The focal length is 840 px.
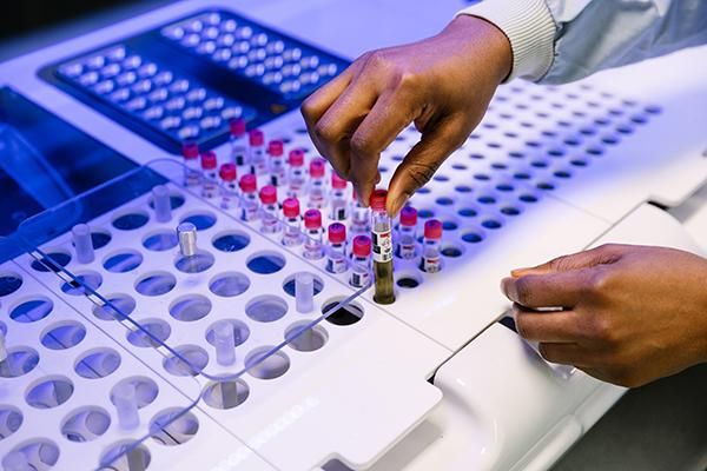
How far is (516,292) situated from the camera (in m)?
0.71

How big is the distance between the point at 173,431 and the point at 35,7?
0.51 m

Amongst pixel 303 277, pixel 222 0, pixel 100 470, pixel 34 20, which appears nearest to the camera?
pixel 100 470

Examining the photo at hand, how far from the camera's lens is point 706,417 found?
1026 mm

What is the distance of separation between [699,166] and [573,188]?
0.51ft

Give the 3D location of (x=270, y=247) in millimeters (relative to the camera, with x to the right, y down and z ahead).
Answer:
(-78, 12, 785)

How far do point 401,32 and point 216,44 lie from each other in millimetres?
257

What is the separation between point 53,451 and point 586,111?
714 mm

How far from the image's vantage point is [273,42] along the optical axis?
44.1 inches

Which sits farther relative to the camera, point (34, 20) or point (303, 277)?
point (34, 20)

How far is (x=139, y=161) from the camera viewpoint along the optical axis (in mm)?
902

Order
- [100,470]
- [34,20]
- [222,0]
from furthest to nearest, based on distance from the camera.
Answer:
1. [222,0]
2. [34,20]
3. [100,470]

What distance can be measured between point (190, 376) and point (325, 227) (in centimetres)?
22

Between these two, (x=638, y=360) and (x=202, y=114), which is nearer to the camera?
(x=638, y=360)

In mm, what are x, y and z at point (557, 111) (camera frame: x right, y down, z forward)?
(248, -151, 1019)

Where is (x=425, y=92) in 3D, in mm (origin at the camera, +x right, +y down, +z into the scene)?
(63, -125, 732)

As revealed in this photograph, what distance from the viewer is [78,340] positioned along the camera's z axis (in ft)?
2.28

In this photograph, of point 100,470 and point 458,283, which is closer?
point 100,470

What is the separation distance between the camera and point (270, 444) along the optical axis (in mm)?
603

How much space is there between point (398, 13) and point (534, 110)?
305 millimetres

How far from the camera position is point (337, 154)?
740 mm

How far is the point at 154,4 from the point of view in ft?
3.84

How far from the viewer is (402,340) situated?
0.70 meters
